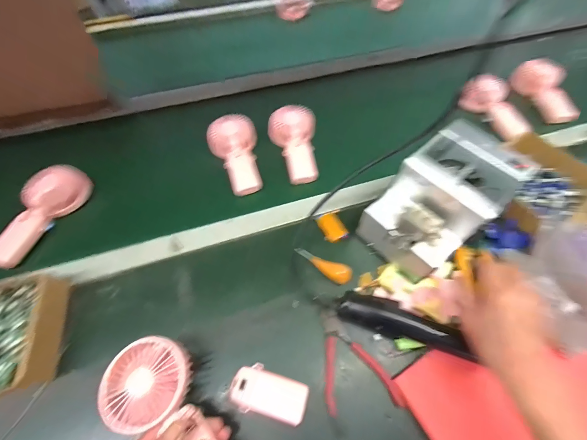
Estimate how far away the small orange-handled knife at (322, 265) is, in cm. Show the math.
Edges: (294, 250), (352, 271)
Physical size across the line of sight ≈ 10.1 cm
Size in the image = √((352 − 294)² + (271 − 250)²) = 62 px
Focal length ≈ 270 px
Depth = focal length × physical size / size in the image = 270 × 10.1 / 62 = 44.0 cm
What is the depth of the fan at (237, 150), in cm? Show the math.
Edges: (225, 115), (245, 195)
Physical size across the line of sight ≈ 16.6 cm
Size in the image = √((245 − 225)² + (195 − 115)²) = 82 px
Depth = focal length × physical size / size in the image = 270 × 16.6 / 82 = 54.7 cm
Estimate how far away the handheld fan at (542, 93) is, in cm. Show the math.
Edges: (521, 63), (577, 119)
Physical size across the line of sight ≈ 18.8 cm
Size in the image = √((577 − 521)² + (119 − 63)²) = 79 px
Depth = focal length × physical size / size in the image = 270 × 18.8 / 79 = 64.3 cm
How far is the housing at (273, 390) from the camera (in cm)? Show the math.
Edges: (231, 382), (306, 404)
Physical size across the line of sight ≈ 10.2 cm
Size in the image = √((306 − 231)² + (404 − 382)²) = 78 px
Depth = focal length × physical size / size in the image = 270 × 10.2 / 78 = 35.3 cm
